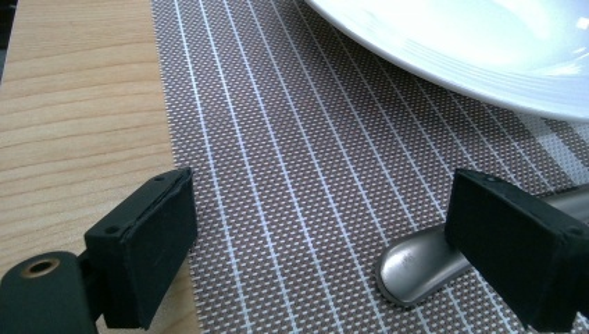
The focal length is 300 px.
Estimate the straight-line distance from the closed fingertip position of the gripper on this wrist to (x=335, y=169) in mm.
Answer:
10

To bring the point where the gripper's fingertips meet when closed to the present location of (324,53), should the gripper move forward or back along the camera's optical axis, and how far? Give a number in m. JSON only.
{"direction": "forward", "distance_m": 0.038}

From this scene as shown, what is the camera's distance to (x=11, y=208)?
0.100m

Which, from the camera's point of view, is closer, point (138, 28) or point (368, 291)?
point (368, 291)

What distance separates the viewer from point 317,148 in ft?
0.401

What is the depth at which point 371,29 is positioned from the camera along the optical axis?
0.358ft

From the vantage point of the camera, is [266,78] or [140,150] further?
[266,78]

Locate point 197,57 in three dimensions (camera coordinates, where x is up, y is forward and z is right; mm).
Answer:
(52, 142, -46)

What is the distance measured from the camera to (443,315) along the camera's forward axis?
0.312 ft

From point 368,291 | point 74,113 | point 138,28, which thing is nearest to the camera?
point 368,291

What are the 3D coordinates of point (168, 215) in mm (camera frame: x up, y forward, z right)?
(-12, 73, -31)

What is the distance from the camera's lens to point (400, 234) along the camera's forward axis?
0.352ft

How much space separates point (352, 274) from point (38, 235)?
10.3cm

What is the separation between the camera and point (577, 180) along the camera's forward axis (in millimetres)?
125

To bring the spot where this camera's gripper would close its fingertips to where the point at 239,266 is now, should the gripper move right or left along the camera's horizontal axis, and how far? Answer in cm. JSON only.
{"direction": "left", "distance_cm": 2.7}

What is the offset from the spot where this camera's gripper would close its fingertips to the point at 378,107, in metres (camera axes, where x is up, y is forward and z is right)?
(0.034, 0.023, 0.028)

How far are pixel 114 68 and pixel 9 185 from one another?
0.062 metres

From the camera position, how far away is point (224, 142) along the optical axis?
120mm

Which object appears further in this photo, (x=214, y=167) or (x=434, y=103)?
(x=434, y=103)

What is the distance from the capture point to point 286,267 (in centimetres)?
9.8

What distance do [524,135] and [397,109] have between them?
0.192 ft

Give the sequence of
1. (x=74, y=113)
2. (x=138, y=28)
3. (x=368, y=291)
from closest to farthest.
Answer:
(x=368, y=291)
(x=74, y=113)
(x=138, y=28)

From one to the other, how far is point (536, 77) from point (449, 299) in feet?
0.308

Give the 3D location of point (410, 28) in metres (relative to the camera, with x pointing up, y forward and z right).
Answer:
(0.073, 0.157, 0.061)

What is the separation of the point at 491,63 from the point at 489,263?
0.387 feet

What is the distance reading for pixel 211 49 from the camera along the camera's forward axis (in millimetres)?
146

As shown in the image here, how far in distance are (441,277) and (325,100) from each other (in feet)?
0.272
